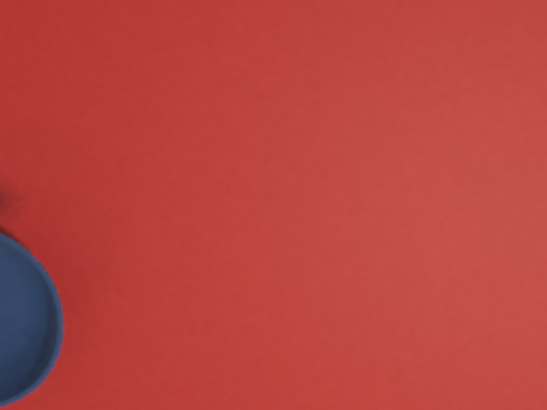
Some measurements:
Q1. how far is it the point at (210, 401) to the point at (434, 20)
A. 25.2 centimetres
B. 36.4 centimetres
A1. A.

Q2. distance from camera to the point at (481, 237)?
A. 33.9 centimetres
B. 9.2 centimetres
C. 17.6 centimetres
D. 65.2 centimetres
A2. A.

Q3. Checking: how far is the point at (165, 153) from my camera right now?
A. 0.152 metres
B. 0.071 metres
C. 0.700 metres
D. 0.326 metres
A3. D.

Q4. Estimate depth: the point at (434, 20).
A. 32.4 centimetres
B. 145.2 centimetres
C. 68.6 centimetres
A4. A.

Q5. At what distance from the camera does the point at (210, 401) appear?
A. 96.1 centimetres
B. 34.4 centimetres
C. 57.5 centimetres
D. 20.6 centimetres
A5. B.

